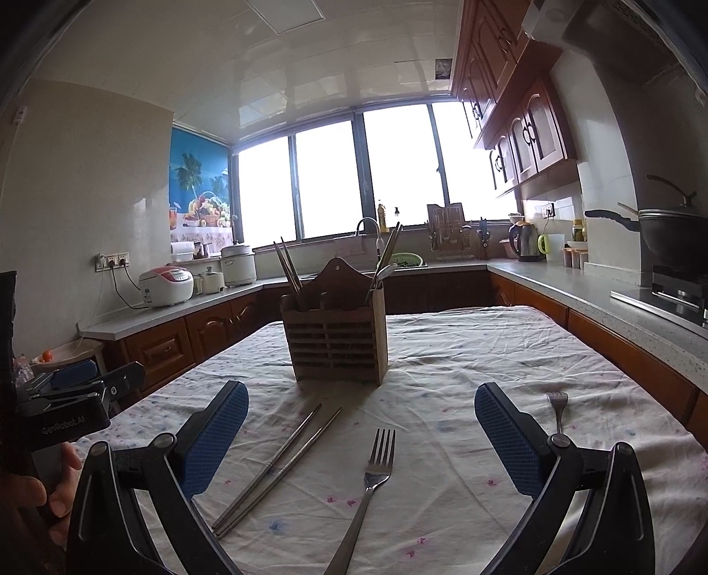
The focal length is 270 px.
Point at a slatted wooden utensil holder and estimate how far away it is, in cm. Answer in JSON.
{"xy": [337, 340], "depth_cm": 39.1}
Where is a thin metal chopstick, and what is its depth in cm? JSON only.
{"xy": [244, 494], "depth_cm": 18.5}
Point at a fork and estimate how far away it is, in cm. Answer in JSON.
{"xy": [379, 468], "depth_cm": 21.9}
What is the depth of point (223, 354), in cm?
57.9
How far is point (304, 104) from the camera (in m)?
1.886
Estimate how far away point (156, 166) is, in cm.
133.7
